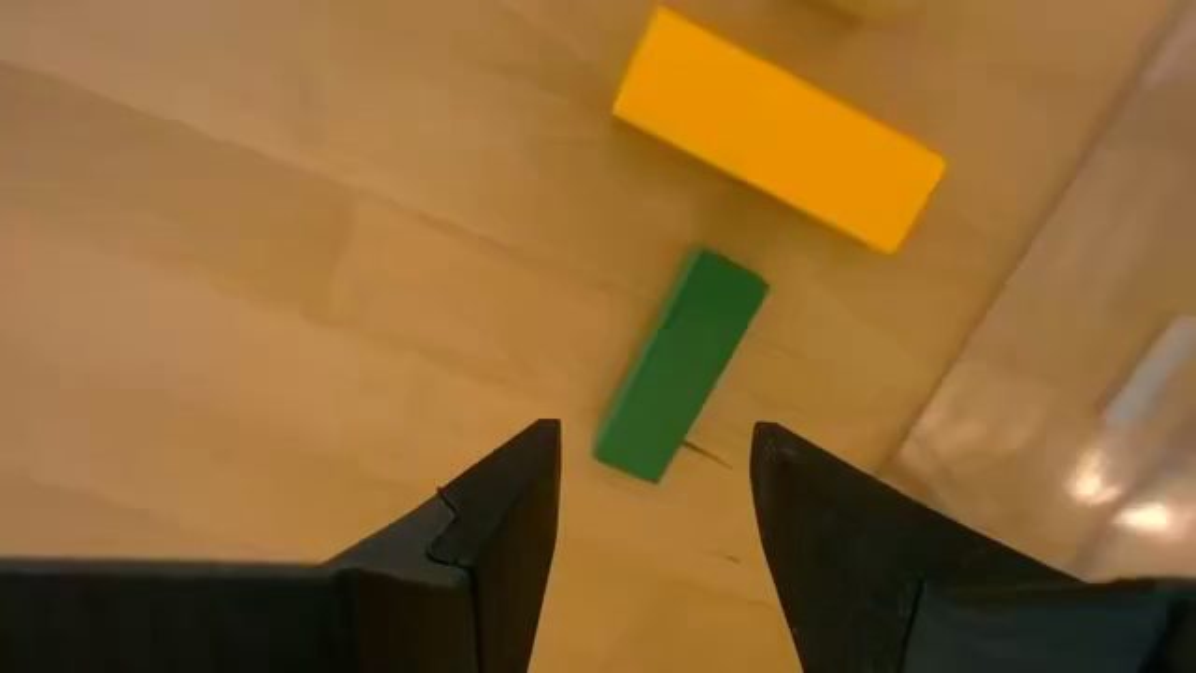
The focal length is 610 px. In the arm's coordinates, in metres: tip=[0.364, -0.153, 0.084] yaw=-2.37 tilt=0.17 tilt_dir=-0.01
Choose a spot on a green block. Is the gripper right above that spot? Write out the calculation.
Green block: at (681, 363)
Going straight down, the gripper lands at: (669, 335)
Error right in the image ≈ 0.004 m
Error up in the image ≈ -0.010 m
Image right, in the arm's axes = (cos(yaw), sin(yaw)) = (cos(-2.37), sin(-2.37)) = (-0.717, -0.697)
Image up, in the arm's axes = (-sin(yaw), cos(yaw)) = (0.697, -0.717)
Move = error right · image right + error up · image up = 0.004 · (-0.717, -0.697) + (-0.010) · (0.697, -0.717) = (-0.010, 0.004) m
Goal = tip + move = (0.364, -0.153) + (-0.010, 0.004) = (0.354, -0.149) m
Distance to move = √((-0.010)² + 0.004²) = 0.011 m
Lined up (within 0.02 m)? 0.011 < 0.02, so yes
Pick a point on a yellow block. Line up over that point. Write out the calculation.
Yellow block: at (780, 128)
Going straight down, the gripper lands at: (669, 335)
Error right in the image ≈ 0.032 m
Error up in the image ≈ 0.064 m
Image right, in the arm's axes = (cos(yaw), sin(yaw)) = (cos(-2.37), sin(-2.37)) = (-0.717, -0.697)
Image up, in the arm's axes = (-sin(yaw), cos(yaw)) = (0.697, -0.717)
Move = error right · image right + error up · image up = 0.032 · (-0.717, -0.697) + 0.064 · (0.697, -0.717) = (0.022, -0.068) m
Goal = tip + move = (0.364, -0.153) + (0.022, -0.068) = (0.386, -0.221) m
Distance to move = √(0.022² + (-0.068)²) = 0.071 m
Already lined up (within 0.02 m)? 0.071 ≥ 0.02, so no
